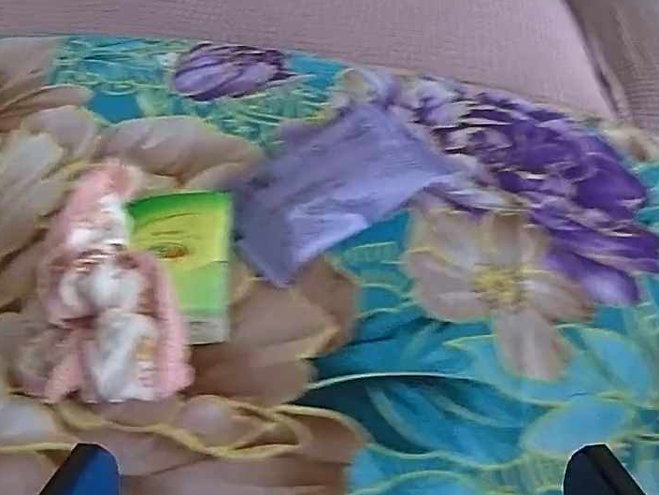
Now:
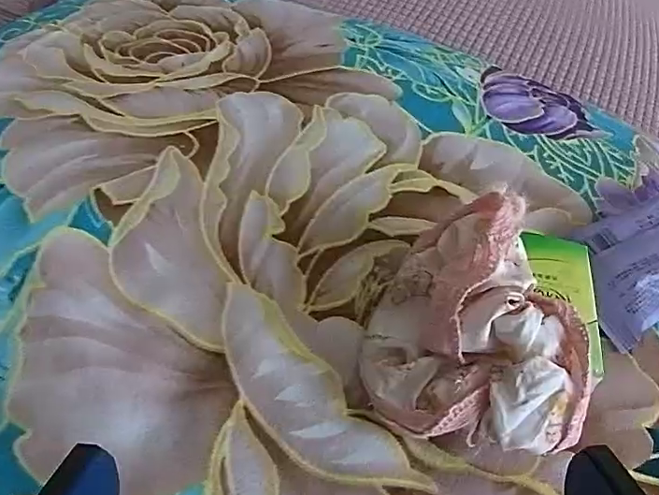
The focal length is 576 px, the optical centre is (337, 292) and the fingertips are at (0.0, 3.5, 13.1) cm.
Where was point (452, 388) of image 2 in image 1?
[60, 352]
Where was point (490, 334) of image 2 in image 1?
[78, 298]
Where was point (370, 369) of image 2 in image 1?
[19, 350]
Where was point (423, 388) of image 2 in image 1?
[47, 358]
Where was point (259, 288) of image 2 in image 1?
out of view
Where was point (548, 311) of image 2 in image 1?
[128, 265]
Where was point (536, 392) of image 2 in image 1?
[116, 342]
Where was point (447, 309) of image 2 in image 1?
[41, 284]
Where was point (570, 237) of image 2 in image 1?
[226, 187]
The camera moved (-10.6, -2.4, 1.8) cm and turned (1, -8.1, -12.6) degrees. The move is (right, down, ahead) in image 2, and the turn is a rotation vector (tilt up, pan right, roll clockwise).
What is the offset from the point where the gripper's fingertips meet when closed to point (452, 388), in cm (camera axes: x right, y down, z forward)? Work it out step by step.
Same point in image 1: (60, 352)
Lens distortion: too large to triangulate
Depth by eye ≈ 17.2 cm
Right of the camera = (x - centre x) × depth / focal length = (452 - 337) × 17.2 / 576 = 3.4 cm
Down from the camera = (y - centre y) × depth / focal length = (388 - 292) × 17.2 / 576 = 2.9 cm
From the fingertips = (right, down, depth) - fingertips = (3.4, 2.9, 17.2) - (0.0, 3.5, 13.1) = (3.4, -0.6, 4.1) cm
Would the fingertips close on that exact spot? no
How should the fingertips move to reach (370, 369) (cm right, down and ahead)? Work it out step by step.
Same point in image 1: (19, 350)
Lens distortion: too large to triangulate
Depth by eye ≈ 19.2 cm
Right of the camera = (x - centre x) × depth / focal length = (370 - 337) × 19.2 / 576 = 1.1 cm
Down from the camera = (y - centre y) × depth / focal length = (369 - 292) × 19.2 / 576 = 2.6 cm
From the fingertips = (right, down, depth) - fingertips = (1.1, 2.6, 19.2) - (0.0, 3.5, 13.1) = (1.1, -0.9, 6.1) cm
Would the fingertips close on that exact spot? no
